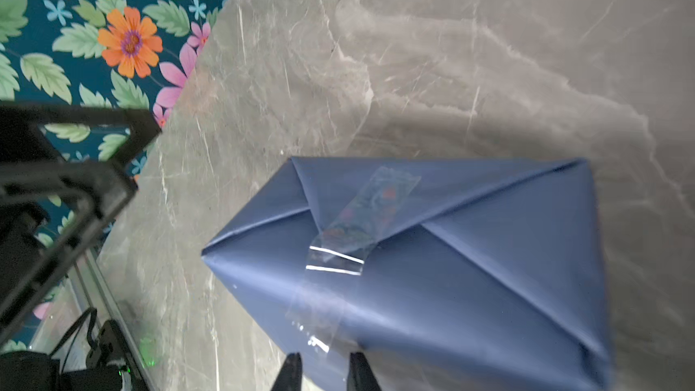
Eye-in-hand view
(1) Along the approach direction, how far must the gripper still advance to reach the gift box seen at column 433, row 265? Answer in a sentence.
Solution: That'd be 1.1 cm.
(2) what sideways move puts the gripper in line with the gift box seen at column 433, row 265? Tell me briefly.
Solution: Maybe 3.7 cm right.
(3) Which one, up or down in the camera frame, makes the tool point straight at the gift box seen at column 433, row 265? Answer in a sentence.
Solution: Camera frame says up.
